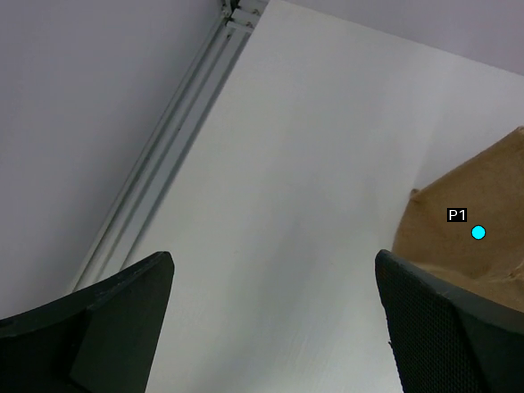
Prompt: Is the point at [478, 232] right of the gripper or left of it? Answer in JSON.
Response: {"estimate": "right"}

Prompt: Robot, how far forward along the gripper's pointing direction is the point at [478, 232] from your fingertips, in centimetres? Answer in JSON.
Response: {"estimate_cm": 13.5}

